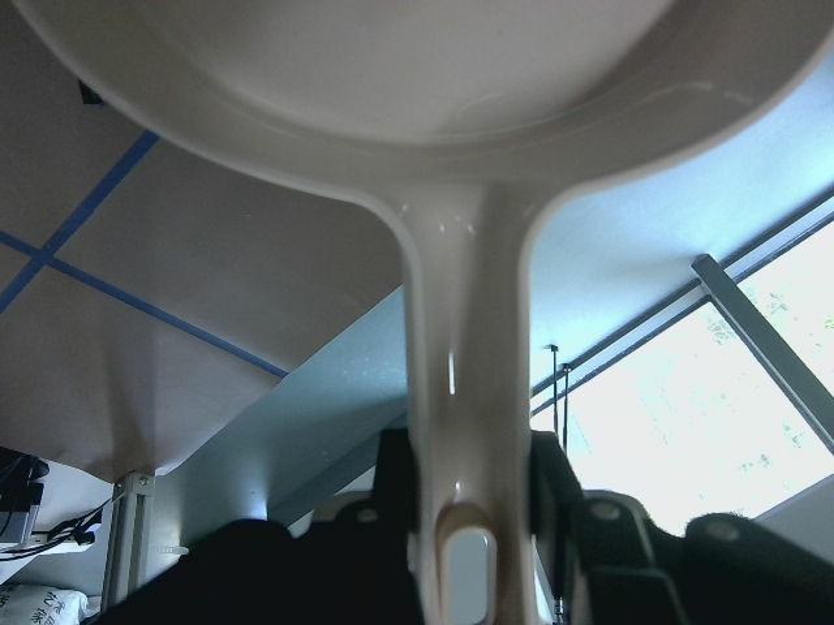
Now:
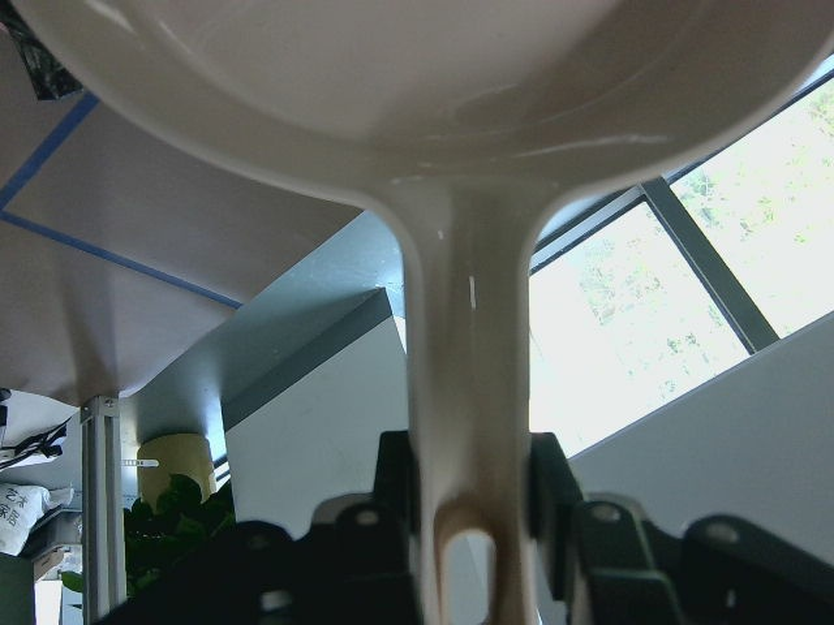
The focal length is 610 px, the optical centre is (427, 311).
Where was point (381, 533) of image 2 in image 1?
on the gripper
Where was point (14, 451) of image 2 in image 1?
[47, 536]
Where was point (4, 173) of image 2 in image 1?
[57, 217]
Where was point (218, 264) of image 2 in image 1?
[265, 326]
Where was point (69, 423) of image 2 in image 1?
[105, 508]
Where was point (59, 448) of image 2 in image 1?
[92, 535]
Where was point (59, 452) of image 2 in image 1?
[91, 540]
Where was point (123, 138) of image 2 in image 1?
[176, 183]
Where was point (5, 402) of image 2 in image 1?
[42, 480]
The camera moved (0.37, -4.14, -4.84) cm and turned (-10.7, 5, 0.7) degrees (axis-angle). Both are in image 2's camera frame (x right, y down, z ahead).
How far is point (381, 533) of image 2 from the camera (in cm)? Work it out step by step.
Match in image 1: it moves with the camera, so can't triangulate
Depth by eye ≈ 10.4 cm
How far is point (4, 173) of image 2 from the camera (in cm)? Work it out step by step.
Match in image 1: (57, 217)
Lens distortion: small
Corrected for the turn = (57, 217) rotated by (10.7, -5, -0.7) degrees = (-43, 91)
Shift in y = 91 − 173 = -82 px
Pixels from centre = 91 − 311 = -220 px
Depth = (focal length × move down − pixels from centre × move ahead) / shift = (610 × (-4.14) − (-220) × (-4.84)) / (-82) = (-2525.4 − 1064.8) / (-82) = -3590.2 / (-82) = 43.8 cm
